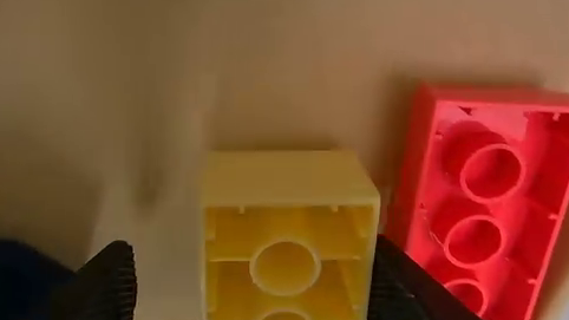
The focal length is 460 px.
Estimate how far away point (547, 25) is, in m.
0.095
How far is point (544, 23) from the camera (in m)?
0.095
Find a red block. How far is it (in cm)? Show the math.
Location: (494, 156)
Edge pixels: (403, 174), (561, 225)
Span in pixels = √((561 - 403)² + (225 - 174)²) = 166 px
Physical span ≈ 3.4 cm
Distance = focal length × physical span / span in pixels = 460 × 3.4 / 166 = 9.4 cm
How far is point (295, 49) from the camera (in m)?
0.097
